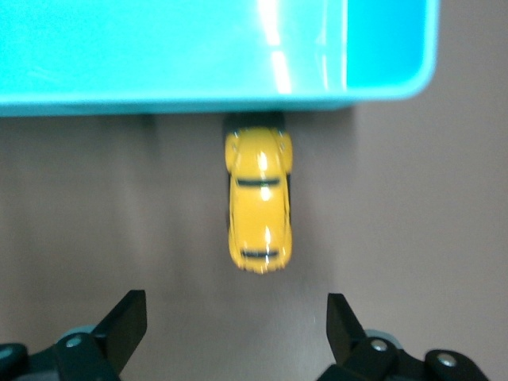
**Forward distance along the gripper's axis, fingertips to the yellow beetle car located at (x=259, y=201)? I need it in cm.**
The yellow beetle car located at (x=259, y=201): 5.3 centimetres.

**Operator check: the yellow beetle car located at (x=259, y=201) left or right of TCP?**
Right for the yellow beetle car located at (x=259, y=201).

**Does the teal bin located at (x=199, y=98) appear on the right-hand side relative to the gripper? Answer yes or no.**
no

